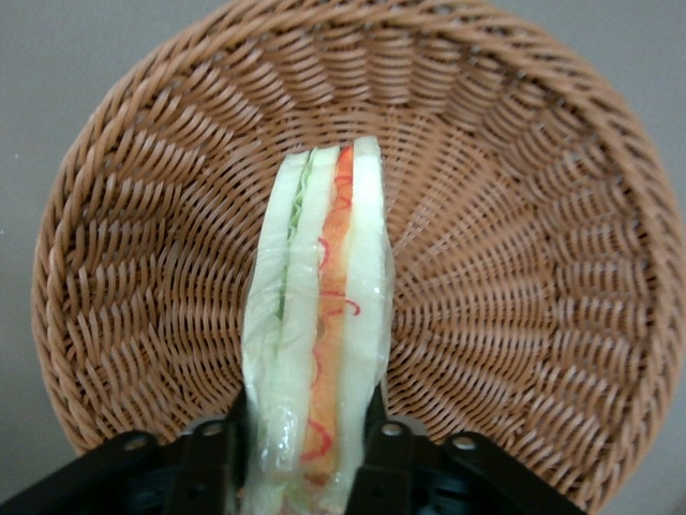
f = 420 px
[request] Compare the depth of the sandwich located at (322, 323) and the point at (35, 391); which is closer to the camera?
[reply] the sandwich located at (322, 323)
[request] The point at (248, 367) or the point at (223, 348): which one is nearer the camera?
[reply] the point at (248, 367)
[request] Tell me which of the point at (610, 408) and the point at (429, 443) is more distant from the lens.
[reply] the point at (610, 408)
[request] please estimate depth for the point at (524, 61)
No need to be exact. Don't use digits.
[reply] one hundred sixty-two millimetres
[request] Estimate how far from the lens the point at (442, 118) is. No need to be exact. Don't use digits.
[reply] two hundred seven millimetres
[request] What is the direct line distance between the point at (35, 391) and the sandwich located at (322, 323)? No need to be exact. Don't use digits.
[reply] two hundred nineteen millimetres
[request] Could you work out the distance between the point at (248, 367) and the point at (429, 443)? No need to be exact. Don't use digits.
[reply] sixty-one millimetres
